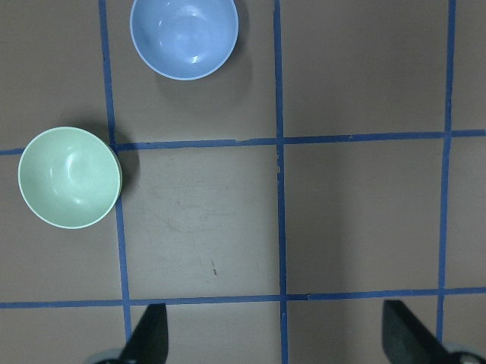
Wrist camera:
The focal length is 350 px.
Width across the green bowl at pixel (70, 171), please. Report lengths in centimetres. 13.5 centimetres
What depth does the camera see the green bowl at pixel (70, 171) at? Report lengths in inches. 20.2 inches
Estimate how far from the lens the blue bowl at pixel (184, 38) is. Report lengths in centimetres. 48.6 centimetres
